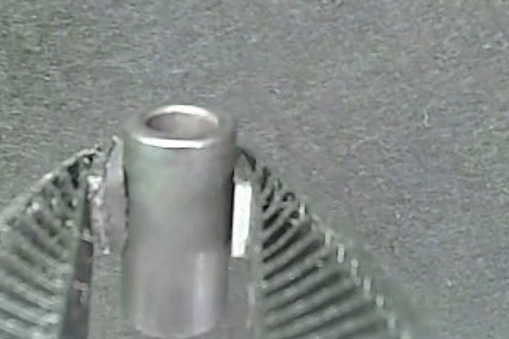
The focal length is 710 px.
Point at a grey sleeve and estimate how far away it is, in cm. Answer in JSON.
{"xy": [179, 231], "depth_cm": 12.3}
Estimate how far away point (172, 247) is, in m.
0.124
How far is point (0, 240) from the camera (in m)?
0.103
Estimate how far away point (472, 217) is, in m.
0.203
